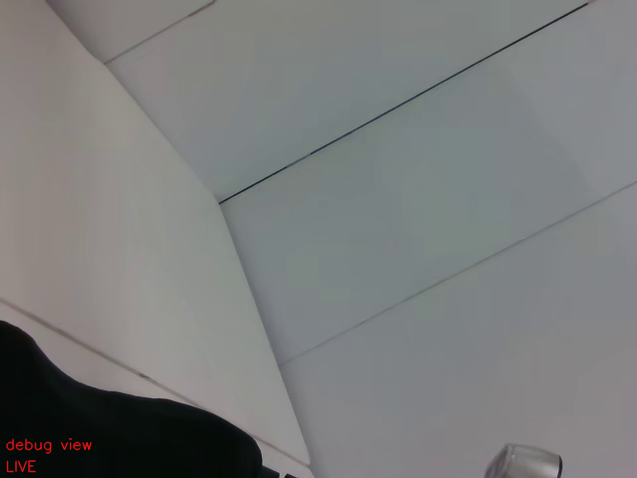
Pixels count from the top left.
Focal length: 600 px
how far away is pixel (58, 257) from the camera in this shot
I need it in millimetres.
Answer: about 499 millimetres
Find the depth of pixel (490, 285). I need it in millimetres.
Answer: about 970 millimetres
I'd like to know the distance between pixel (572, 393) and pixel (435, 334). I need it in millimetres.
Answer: about 211 millimetres
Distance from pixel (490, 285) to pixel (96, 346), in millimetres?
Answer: about 665 millimetres
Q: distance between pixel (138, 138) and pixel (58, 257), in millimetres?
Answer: about 439 millimetres
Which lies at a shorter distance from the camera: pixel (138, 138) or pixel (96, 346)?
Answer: pixel (96, 346)
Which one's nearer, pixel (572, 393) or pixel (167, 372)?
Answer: pixel (167, 372)
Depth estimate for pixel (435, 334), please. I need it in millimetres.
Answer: about 963 millimetres
